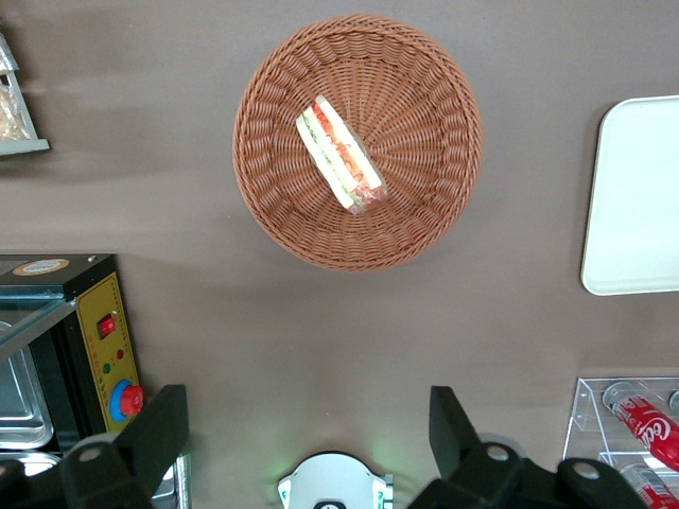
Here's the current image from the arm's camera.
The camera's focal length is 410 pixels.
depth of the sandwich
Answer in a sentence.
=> The sandwich is at a depth of 44.5 cm.
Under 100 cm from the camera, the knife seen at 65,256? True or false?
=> No knife in view, so I can't say.
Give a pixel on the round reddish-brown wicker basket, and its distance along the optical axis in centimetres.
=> 425,213, 53.7 cm
